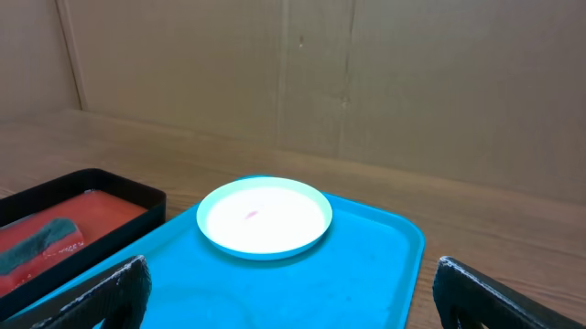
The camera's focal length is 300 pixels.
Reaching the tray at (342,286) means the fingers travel 56 millimeters right, 183 millimeters down and 165 millimeters forward.
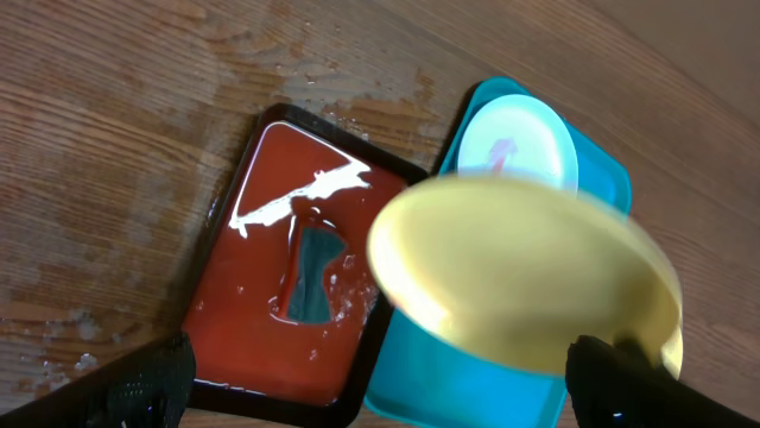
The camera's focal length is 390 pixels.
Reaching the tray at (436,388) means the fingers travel 64 millimeters right, 306 millimeters down and 243 millimeters forward.
